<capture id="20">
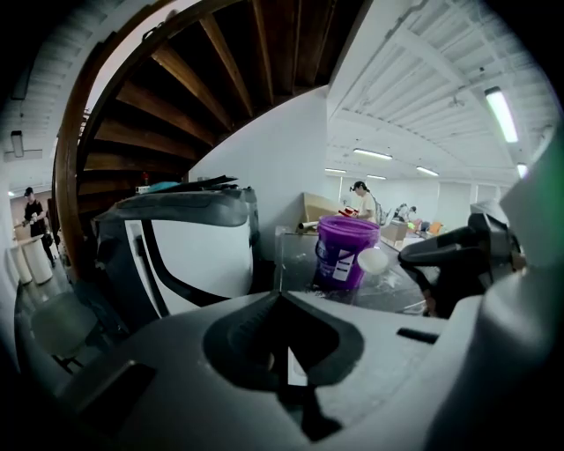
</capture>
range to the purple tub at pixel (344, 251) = 278 mm
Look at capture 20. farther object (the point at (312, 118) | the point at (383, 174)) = the point at (383, 174)
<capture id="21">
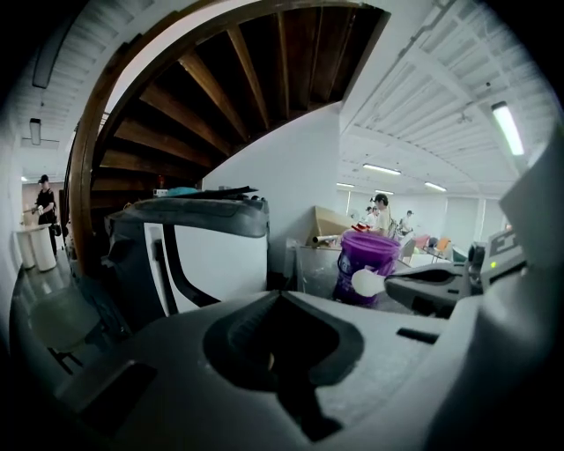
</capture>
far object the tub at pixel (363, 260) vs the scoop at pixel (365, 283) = the tub
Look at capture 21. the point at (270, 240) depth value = 1689 mm
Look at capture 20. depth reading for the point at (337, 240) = 281 mm
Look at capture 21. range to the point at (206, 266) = 348 mm
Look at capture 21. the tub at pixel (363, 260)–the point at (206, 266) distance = 416 mm
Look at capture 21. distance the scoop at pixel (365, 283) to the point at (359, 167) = 4614 mm
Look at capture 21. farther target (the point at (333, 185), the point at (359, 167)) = the point at (359, 167)
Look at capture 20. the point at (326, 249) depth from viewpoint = 313 mm
